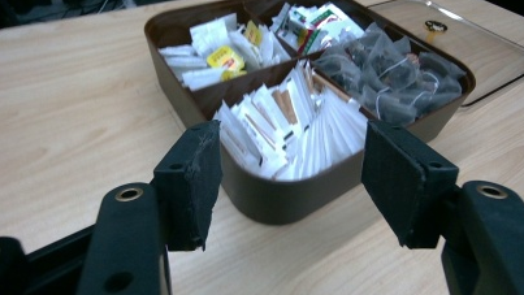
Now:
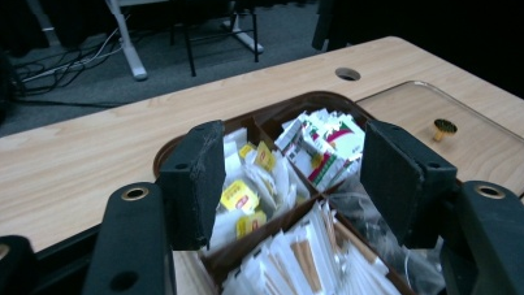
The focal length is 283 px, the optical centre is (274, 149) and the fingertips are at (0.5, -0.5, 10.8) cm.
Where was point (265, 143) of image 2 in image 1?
[253, 22]
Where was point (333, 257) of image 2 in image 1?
[309, 97]
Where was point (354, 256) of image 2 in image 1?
[329, 96]
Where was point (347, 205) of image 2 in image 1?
[328, 66]
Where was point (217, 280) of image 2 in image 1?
[204, 113]
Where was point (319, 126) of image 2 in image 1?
[307, 15]
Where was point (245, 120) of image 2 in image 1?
[235, 6]
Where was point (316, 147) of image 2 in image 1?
[302, 24]
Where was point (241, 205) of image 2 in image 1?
[227, 66]
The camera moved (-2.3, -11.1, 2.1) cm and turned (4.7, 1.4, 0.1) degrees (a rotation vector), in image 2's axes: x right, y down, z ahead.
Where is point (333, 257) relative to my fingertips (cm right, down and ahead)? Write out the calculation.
In image 1: (309, 97)
Lens distortion: small
Corrected for the turn = (309, 97) rotated by (-4.7, -1.4, -0.1) degrees = (302, 121)
Shift in y = 121 - 257 = -136 px
Pixels from centre = 121 - 149 = -28 px
Depth = (focal length * move down - pixels from centre * move ahead) / shift = (283 * (-11.1) - (-28) * 2.1) / (-136) = (-3141.3 - (-58.8)) / (-136) = -3082.5 / (-136) = 22.7 cm
Right of the camera = (x - centre x) * depth / focal length = (333 - 274) * 22.7 / 283 = 4.7 cm
Down from the camera = (y - centre y) * depth / focal length = (257 - 149) * 22.7 / 283 = 8.7 cm
From the fingertips = (right, down, depth) - fingertips = (4.7, 8.7, 22.7) - (0.5, -0.5, 10.8) = (4.2, 9.2, 11.9) cm
Would closing now pinch that exact spot? no
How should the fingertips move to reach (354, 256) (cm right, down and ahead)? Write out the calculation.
In image 1: (329, 96)
Lens distortion: small
Corrected for the turn = (329, 96) rotated by (-4.7, -1.4, -0.1) degrees = (321, 120)
Shift in y = 120 - 256 = -136 px
Pixels from centre = 120 - 149 = -29 px
Depth = (focal length * move down - pixels from centre * move ahead) / shift = (283 * (-11.1) - (-29) * 2.1) / (-136) = (-3141.3 - (-60.9)) / (-136) = -3080.4 / (-136) = 22.7 cm
Right of the camera = (x - centre x) * depth / focal length = (354 - 274) * 22.7 / 283 = 6.4 cm
Down from the camera = (y - centre y) * depth / focal length = (256 - 149) * 22.7 / 283 = 8.6 cm
From the fingertips = (right, down, depth) - fingertips = (6.4, 8.6, 22.7) - (0.5, -0.5, 10.8) = (5.9, 9.1, 11.9) cm
Would closing now pinch that exact spot? no
